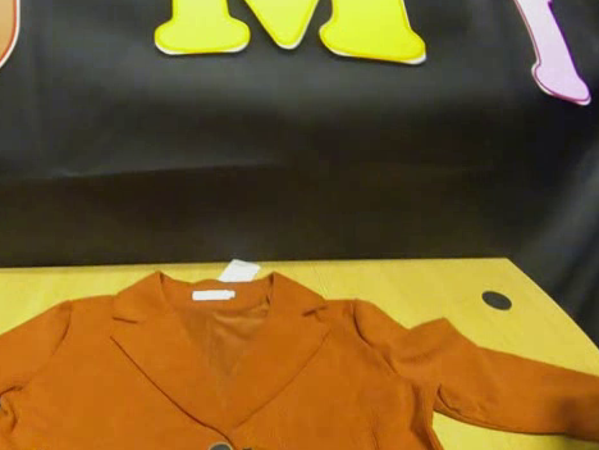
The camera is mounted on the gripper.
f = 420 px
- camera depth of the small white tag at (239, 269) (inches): 22.7
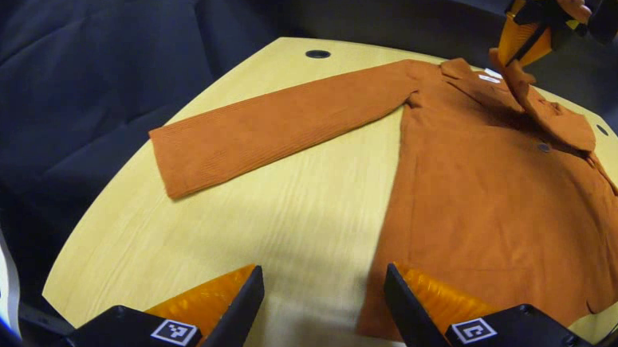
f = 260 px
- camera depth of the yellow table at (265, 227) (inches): 7.5
